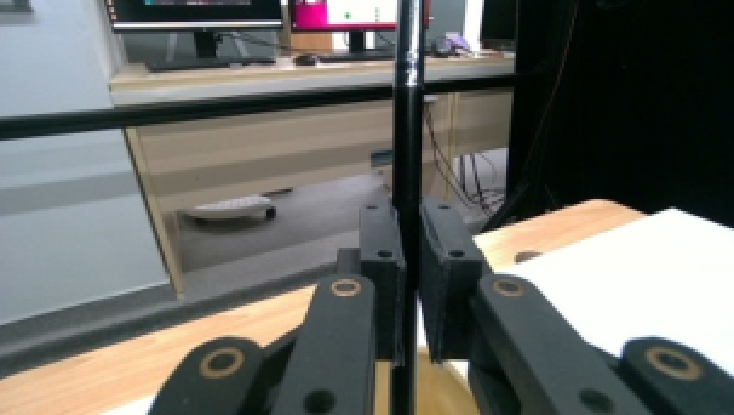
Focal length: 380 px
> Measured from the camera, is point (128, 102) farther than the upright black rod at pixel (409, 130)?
Yes.
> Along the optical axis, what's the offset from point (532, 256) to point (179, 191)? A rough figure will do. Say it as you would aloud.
Seventy-eight centimetres.
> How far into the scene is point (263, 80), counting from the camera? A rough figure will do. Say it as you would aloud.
One hundred seventeen centimetres.
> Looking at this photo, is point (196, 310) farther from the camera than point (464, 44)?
No.
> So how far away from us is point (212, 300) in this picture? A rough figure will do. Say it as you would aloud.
One hundred thirty-four centimetres.
